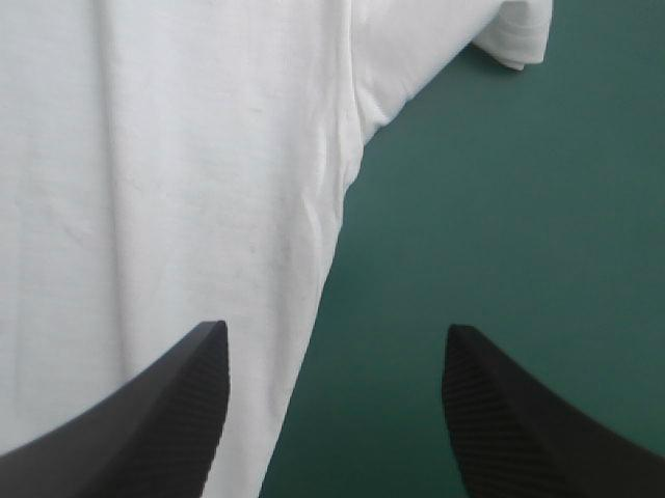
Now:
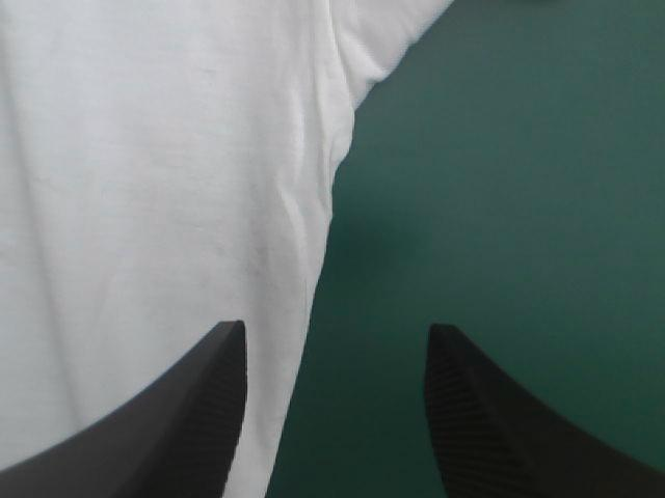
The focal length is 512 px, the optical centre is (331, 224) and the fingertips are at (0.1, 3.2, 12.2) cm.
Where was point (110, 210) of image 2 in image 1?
[172, 210]
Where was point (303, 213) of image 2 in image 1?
[321, 220]
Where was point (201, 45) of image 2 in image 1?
[252, 91]
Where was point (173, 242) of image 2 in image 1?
[216, 239]
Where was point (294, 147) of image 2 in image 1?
[317, 170]
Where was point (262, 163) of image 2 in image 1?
[291, 181]
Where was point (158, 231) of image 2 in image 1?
[206, 230]
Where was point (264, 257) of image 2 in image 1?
[287, 254]
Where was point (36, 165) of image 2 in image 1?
[125, 168]
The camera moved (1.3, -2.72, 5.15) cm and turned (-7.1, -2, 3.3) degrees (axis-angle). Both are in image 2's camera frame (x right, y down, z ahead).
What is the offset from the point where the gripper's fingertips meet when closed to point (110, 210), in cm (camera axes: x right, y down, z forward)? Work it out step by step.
Match in image 1: (172, 210)
Lens distortion: small
Corrected for the turn = (172, 210) rotated by (7.1, 2, -3.3) degrees = (188, 155)
Shift in x = 188 - 110 = 78 px
Pixels from centre = 188 - 331 = -143 px
Depth = (focal length × move right - pixels from centre × move ahead) / shift = (512 × 1.3 - (-143) × 5.15) / 78 = (665.6 - (-736.45)) / 78 = 1402.05 / 78 = 18.0 cm
Right of the camera = (x - centre x) × depth / focal length = (110 - 331) × 18.0 / 512 = -7.8 cm
Down from the camera = (y - centre y) × depth / focal length = (210 - 224) × 18.0 / 512 = -0.5 cm
From the fingertips = (right, down, depth) - fingertips = (-7.8, -0.5, 18.0) - (0.1, 3.2, 12.2) = (-7.9, -3.7, 5.8) cm
Is that point where the fingertips would close? no
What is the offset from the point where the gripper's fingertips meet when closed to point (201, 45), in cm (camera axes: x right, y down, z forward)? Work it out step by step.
Match in image 1: (252, 91)
Lens distortion: small
Corrected for the turn = (252, 91) rotated by (7.1, 2, -3.3) degrees = (258, 26)
Shift in x = 258 - 201 = 57 px
Pixels from centre = 258 - 331 = -73 px
Depth = (focal length × move right - pixels from centre × move ahead) / shift = (512 × 1.3 - (-73) × 5.15) / 57 = (665.6 - (-375.95)) / 57 = 1041.55 / 57 = 18.3 cm
Right of the camera = (x - centre x) × depth / focal length = (201 - 331) × 18.3 / 512 = -4.6 cm
Down from the camera = (y - centre y) × depth / focal length = (45 - 224) × 18.3 / 512 = -6.4 cm
From the fingertips = (right, down, depth) - fingertips = (-4.6, -6.4, 18.3) - (0.1, 3.2, 12.2) = (-4.7, -9.6, 6.1) cm
Is that point where the fingertips would close? no
